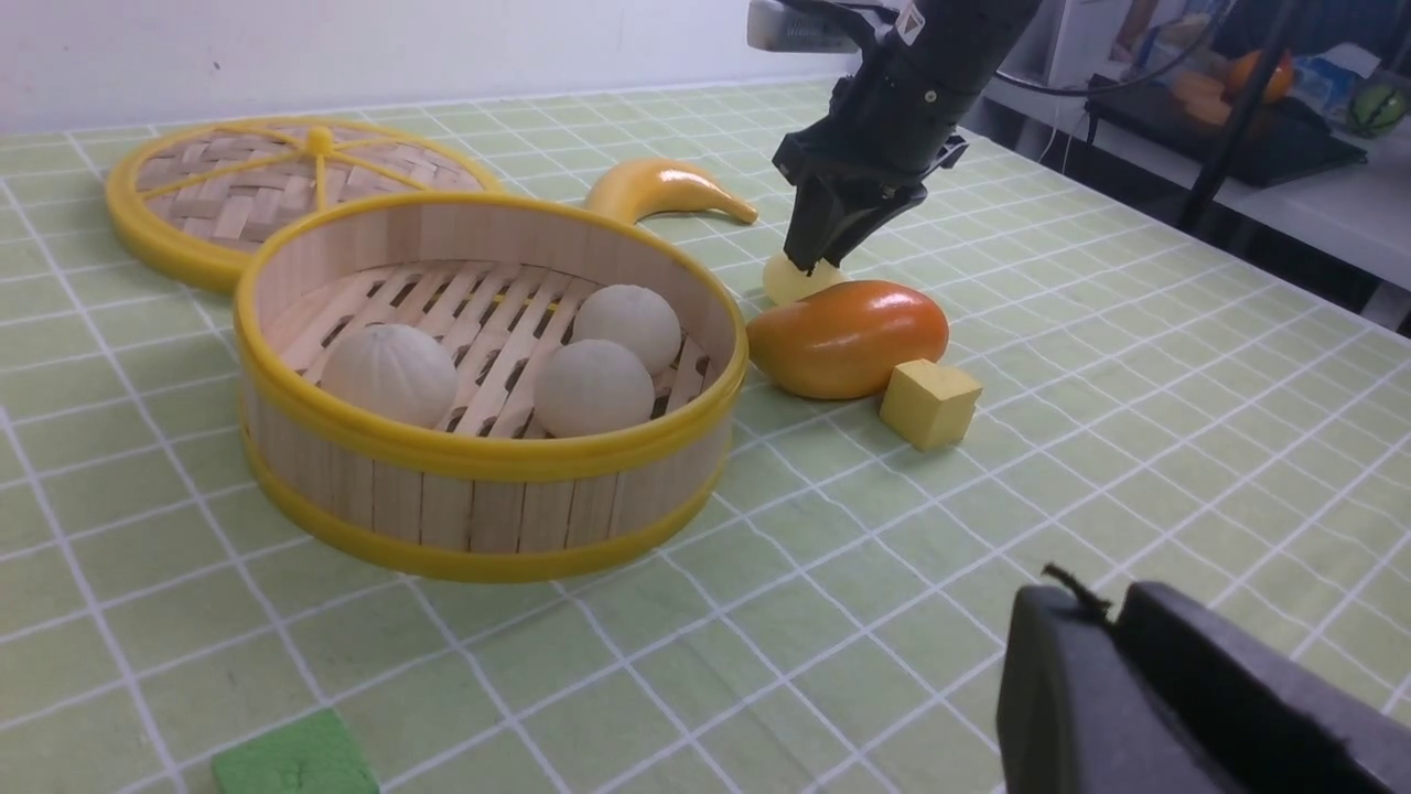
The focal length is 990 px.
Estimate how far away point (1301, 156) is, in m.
1.130
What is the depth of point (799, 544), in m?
0.446
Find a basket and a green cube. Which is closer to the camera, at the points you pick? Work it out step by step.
Basket: pixel (472, 500), depth ~ 36.9 cm
Green cube: pixel (301, 759), depth ~ 31.4 cm
Compare the depths: 31.4 < 36.9
Answer: green cube
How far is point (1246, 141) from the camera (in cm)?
112.5
